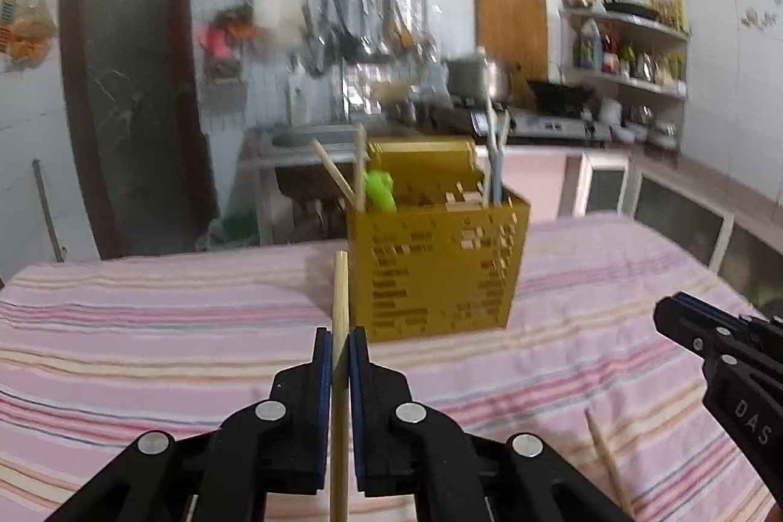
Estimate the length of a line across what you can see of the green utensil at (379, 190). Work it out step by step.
Physical span ≈ 3.2 cm
Opposite edges: (376, 169), (382, 212)
Span in pixels = √((382 - 376)² + (212 - 169)²) = 43 px
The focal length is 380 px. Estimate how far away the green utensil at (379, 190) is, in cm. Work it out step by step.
Distance from the camera = focal length × physical span / span in pixels = 380 × 3.2 / 43 = 28.3 cm
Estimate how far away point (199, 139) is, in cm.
145.5
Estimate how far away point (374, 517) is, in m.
0.18
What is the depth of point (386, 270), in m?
0.30
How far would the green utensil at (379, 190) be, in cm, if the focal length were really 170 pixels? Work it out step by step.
Distance from the camera = focal length × physical span / span in pixels = 170 × 3.2 / 43 = 12.7 cm
